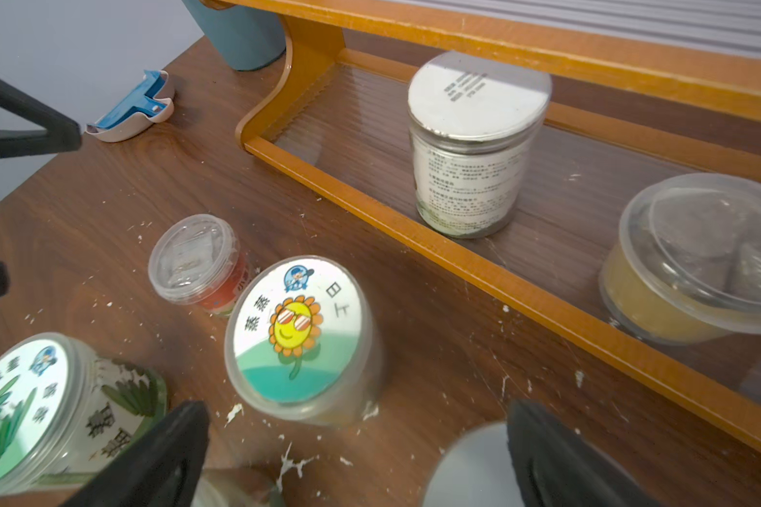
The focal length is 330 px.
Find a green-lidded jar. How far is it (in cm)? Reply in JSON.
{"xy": [58, 406], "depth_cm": 19.1}
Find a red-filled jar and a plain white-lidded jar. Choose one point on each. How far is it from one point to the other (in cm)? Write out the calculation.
Red-filled jar: pixel (197, 267), depth ≈ 25.6 cm
Plain white-lidded jar: pixel (479, 103), depth ≈ 19.9 cm
Difference in the image plane ≈ 22.0 cm
Depth difference = 25.6 − 19.9 = 5.7 cm
Straight-line distance = √(difference in the image plane² + depth difference²) = √(22.0² + 5.7²) = 22.7 cm
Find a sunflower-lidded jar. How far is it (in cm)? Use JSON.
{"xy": [304, 348], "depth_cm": 17.7}
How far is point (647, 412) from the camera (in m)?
0.20
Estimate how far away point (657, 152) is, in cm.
28.0
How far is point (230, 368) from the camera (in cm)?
18.1
